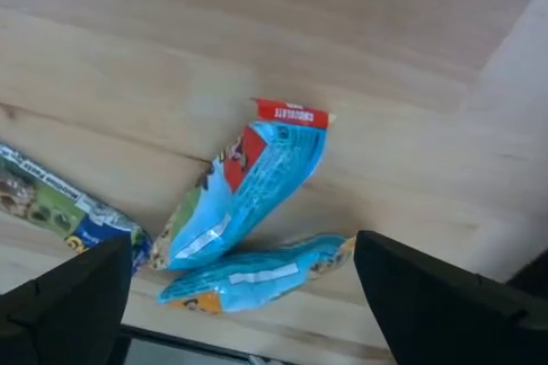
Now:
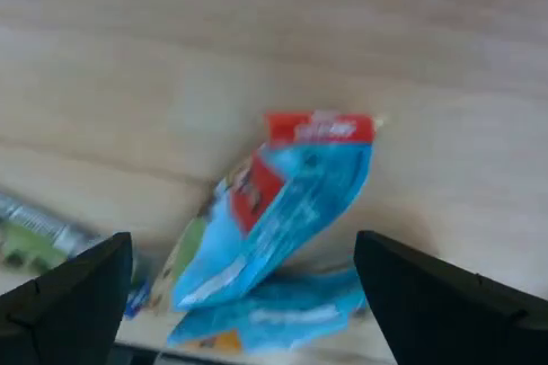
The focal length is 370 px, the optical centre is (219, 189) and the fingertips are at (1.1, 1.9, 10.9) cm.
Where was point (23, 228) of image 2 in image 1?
[52, 188]
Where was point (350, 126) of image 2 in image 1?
[312, 114]
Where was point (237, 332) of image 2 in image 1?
[217, 291]
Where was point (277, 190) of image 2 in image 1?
[259, 155]
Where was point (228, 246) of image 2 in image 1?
[218, 206]
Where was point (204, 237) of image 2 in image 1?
[199, 200]
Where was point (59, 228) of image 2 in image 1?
[78, 193]
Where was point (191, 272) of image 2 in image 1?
[185, 232]
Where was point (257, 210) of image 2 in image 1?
[243, 172]
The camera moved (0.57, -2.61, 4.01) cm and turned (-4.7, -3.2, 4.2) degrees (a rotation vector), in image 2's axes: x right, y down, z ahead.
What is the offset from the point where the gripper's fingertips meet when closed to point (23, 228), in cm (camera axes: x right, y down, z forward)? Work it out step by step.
In image 1: (52, 188)
Lens distortion: small
Corrected for the turn = (52, 188) rotated by (4.7, 3.2, -4.2) degrees = (75, 169)
Shift in y = 169 - 228 = -59 px
Pixels from centre = 169 - 189 = -20 px
Depth = (focal length × move down - pixels from centre × move ahead) / shift = (370 × (-2.61) - (-20) × 4.01) / (-59) = (-965.7 - (-80.2)) / (-59) = -885.5 / (-59) = 15.0 cm
Right of the camera ≈ -8.1 cm
Down from the camera ≈ 1.6 cm
From the fingertips = (right, down, depth) - fingertips = (-8.1, 1.6, 15.0) - (1.1, 1.9, 10.9) = (-9.2, -0.3, 4.1) cm
If I closed now, would that point be between the fingertips? no
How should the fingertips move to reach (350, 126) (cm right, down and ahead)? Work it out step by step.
In image 1: (312, 114)
Lens distortion: small
Corrected for the turn = (312, 114) rotated by (4.7, 3.2, -4.2) degrees = (329, 73)
Shift in y = 73 - 126 = -53 px
Pixels from centre = 73 - 189 = -116 px
Depth = (focal length × move down - pixels from centre × move ahead) / shift = (370 × (-2.61) - (-116) × 4.01) / (-53) = (-965.7 - (-465.16)) / (-53) = -500.54 / (-53) = 9.4 cm
Right of the camera = (x - centre x) × depth / focal length = (350 - 219) × 9.4 / 370 = 3.3 cm
Down from the camera = (y - centre y) × depth / focal length = (126 - 189) × 9.4 / 370 = -1.6 cm
From the fingertips = (right, down, depth) - fingertips = (3.3, -1.6, 9.4) - (1.1, 1.9, 10.9) = (2.2, -3.5, -1.5) cm
If I closed now, would that point be between the fingertips? no
